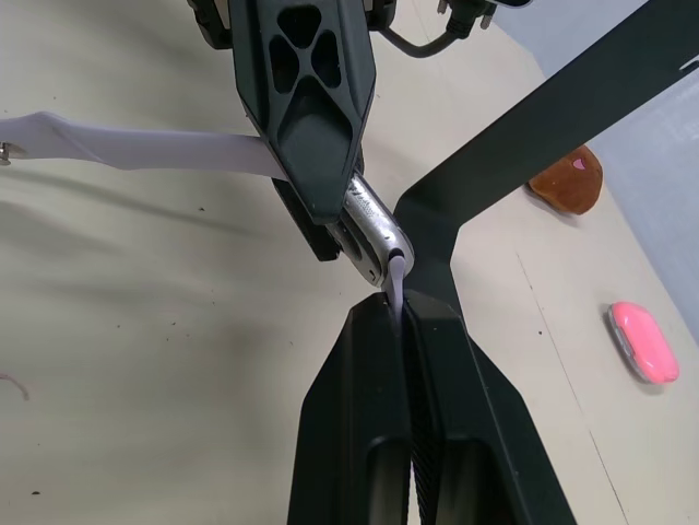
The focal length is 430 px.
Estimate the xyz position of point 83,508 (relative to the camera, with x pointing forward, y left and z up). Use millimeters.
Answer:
(105, 65, -62)

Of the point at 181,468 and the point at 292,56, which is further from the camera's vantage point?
the point at 181,468

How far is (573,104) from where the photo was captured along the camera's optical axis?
0.187 meters

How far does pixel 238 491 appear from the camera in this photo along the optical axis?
0.128 metres

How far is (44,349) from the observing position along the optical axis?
117 millimetres

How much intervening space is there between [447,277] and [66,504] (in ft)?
0.638

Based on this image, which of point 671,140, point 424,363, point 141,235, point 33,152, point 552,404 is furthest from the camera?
point 671,140

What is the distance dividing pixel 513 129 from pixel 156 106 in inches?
6.39

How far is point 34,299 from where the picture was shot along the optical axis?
121 millimetres

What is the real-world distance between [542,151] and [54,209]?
0.682ft

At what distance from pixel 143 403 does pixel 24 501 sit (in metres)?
0.033

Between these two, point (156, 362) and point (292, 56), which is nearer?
point (292, 56)

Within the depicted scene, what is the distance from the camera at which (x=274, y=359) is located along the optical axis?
0.158 meters

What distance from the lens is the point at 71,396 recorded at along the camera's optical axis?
11.5 centimetres

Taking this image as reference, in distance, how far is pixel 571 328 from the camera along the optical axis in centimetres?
33.3

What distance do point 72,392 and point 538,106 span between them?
20.5 cm

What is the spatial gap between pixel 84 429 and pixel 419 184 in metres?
0.186

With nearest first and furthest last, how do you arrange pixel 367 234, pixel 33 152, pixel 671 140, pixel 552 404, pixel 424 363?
pixel 424 363 → pixel 367 234 → pixel 33 152 → pixel 552 404 → pixel 671 140

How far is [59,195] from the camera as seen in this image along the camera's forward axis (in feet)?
0.461

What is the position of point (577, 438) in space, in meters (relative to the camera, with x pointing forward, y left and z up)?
(0.258, -0.139, -0.109)

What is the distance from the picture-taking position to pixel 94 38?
18.3 centimetres

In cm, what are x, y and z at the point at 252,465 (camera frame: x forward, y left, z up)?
(13.4, 3.0, -6.5)

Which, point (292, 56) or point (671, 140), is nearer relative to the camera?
point (292, 56)
